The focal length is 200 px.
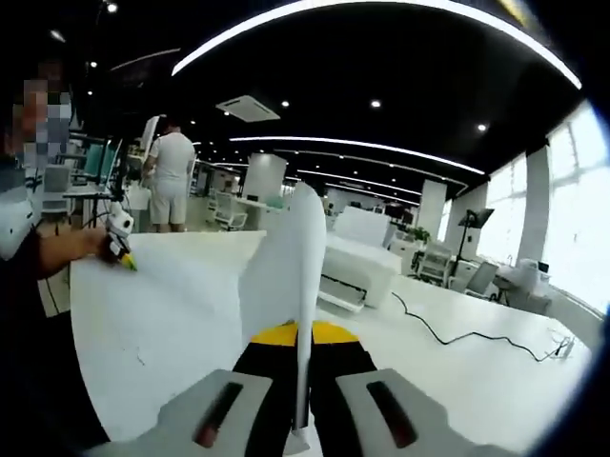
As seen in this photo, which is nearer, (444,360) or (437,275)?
(444,360)

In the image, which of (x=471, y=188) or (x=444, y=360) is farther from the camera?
(x=471, y=188)

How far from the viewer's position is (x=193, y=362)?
0.692 feet

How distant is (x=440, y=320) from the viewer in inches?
19.31

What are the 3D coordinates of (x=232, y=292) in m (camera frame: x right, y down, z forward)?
(-0.178, 0.153, 0.457)

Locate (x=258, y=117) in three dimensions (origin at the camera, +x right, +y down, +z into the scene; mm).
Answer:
(-875, -2182, 3341)

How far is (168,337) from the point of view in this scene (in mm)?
236

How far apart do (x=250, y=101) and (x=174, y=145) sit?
1757 mm

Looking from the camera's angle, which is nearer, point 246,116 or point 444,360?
point 444,360

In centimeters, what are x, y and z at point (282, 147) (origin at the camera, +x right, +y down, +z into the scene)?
(-64.3, -248.4, 554.2)

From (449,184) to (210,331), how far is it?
6.29 meters

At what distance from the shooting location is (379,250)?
0.68 meters

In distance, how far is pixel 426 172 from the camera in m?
4.34

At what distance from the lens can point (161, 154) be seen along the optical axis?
151.7 centimetres

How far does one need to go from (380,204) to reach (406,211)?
810 millimetres

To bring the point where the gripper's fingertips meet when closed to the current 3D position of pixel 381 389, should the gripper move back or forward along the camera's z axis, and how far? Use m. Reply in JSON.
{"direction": "back", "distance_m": 0.079}

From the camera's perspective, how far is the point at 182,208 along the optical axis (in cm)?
189.9

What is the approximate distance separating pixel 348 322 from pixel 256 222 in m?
3.75

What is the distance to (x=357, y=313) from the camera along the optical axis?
19.41 inches

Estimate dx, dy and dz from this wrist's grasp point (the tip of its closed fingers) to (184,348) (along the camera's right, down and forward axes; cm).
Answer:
(-19.7, 12.8, 10.2)

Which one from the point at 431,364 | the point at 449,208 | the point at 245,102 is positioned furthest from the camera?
the point at 449,208

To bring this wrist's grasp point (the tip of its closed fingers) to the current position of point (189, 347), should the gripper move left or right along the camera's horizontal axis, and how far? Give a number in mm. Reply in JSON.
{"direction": "left", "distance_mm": 191}

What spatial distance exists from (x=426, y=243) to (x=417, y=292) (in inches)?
113.49

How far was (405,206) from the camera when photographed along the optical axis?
527.0 cm

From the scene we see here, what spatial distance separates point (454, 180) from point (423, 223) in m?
1.51

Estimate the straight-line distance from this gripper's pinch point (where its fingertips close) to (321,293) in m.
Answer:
0.40

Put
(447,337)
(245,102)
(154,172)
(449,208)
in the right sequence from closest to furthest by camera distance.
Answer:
(447,337)
(154,172)
(245,102)
(449,208)
